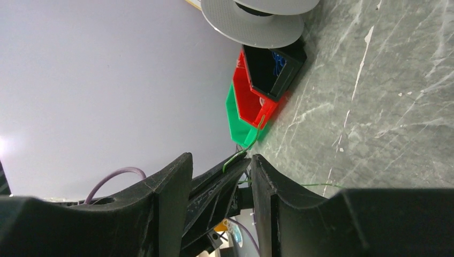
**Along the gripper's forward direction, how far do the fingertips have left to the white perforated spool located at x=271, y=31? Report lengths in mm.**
307

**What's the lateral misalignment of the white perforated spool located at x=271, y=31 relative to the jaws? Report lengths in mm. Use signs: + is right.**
75

